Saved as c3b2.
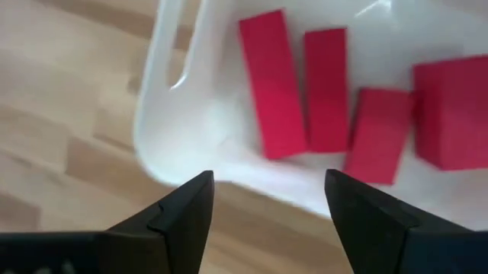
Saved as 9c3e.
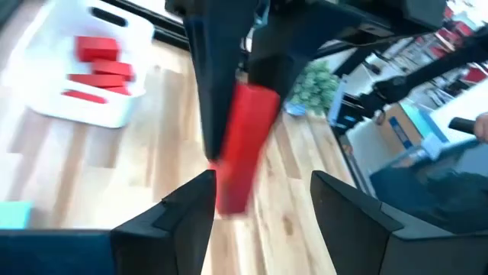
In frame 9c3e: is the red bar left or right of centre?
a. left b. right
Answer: a. left
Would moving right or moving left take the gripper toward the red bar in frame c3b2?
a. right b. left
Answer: a. right
